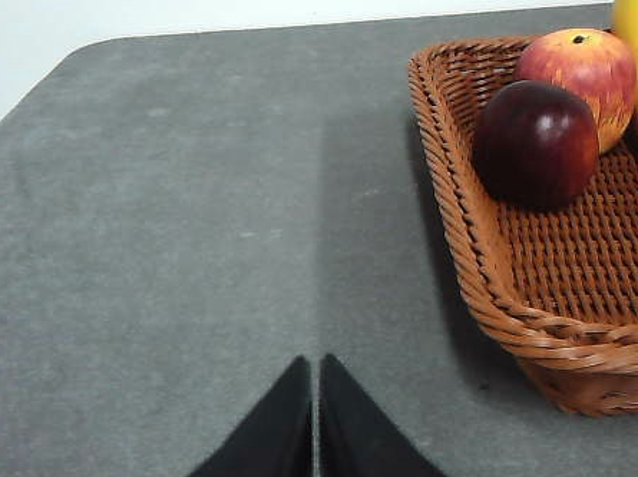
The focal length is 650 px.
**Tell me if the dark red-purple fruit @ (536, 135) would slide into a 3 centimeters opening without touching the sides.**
no

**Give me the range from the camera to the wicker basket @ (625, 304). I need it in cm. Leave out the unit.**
28.1

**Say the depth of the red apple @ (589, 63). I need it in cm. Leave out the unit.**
35.7

